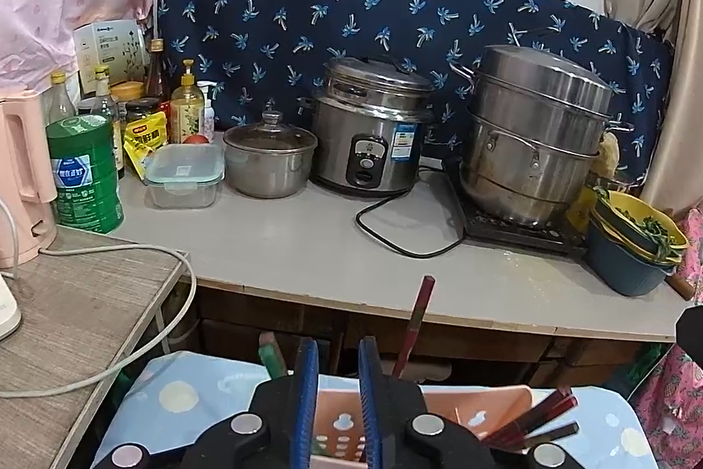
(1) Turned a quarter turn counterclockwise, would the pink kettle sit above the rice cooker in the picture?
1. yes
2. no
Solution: 2. no
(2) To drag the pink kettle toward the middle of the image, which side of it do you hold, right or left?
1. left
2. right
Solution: 2. right
